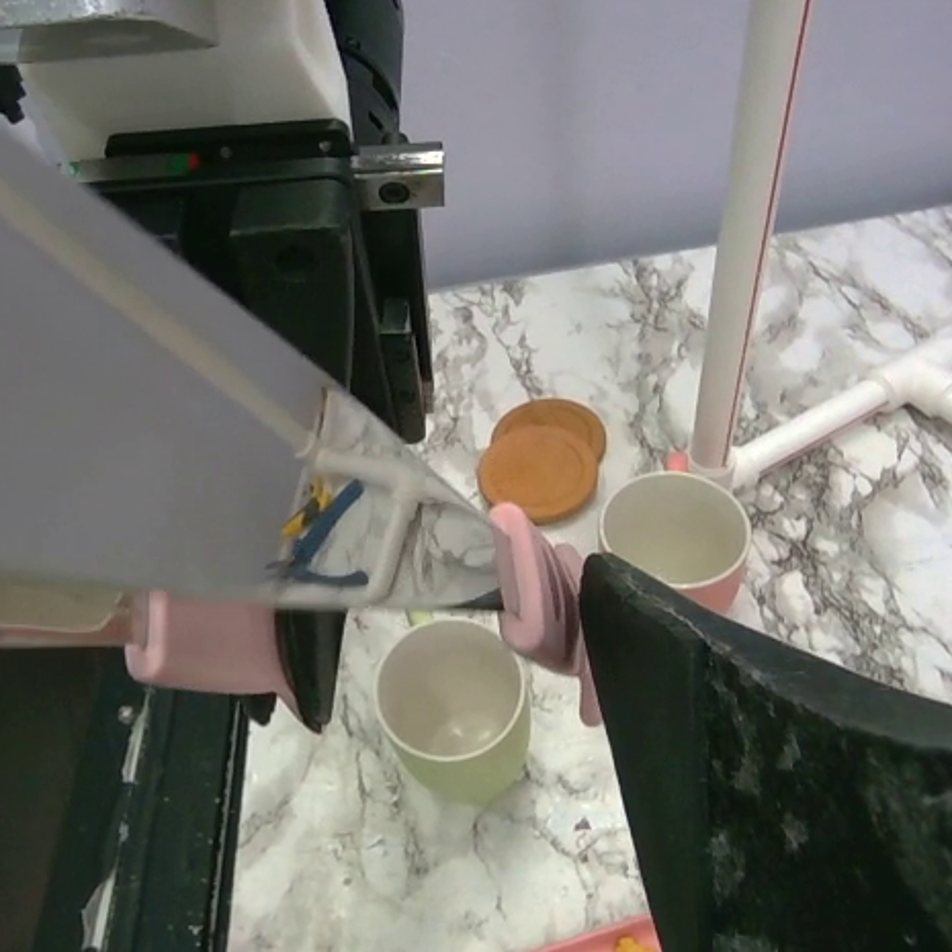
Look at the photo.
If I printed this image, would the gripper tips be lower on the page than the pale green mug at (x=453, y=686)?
no
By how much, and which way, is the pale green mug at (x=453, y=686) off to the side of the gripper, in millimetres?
54 millimetres right
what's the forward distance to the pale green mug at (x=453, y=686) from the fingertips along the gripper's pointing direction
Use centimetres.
~13.1 centimetres
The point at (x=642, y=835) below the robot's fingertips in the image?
yes
